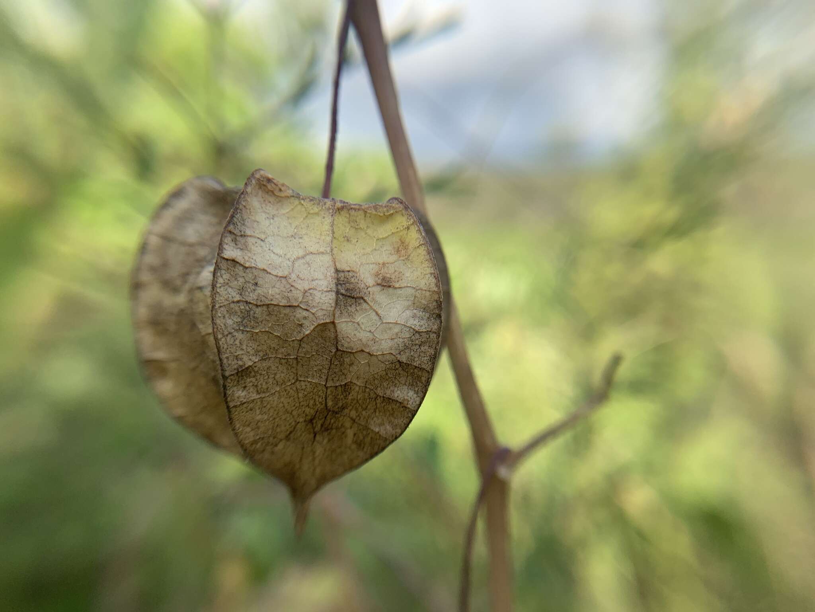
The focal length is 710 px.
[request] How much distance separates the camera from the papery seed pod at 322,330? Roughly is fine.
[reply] 6 cm
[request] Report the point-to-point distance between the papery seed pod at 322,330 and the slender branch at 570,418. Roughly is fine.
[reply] 3 cm
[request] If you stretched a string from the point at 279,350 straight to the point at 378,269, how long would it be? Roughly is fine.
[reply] 1 cm
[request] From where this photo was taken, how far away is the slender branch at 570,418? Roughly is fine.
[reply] 8 cm
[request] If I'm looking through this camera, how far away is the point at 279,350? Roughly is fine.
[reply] 6 cm
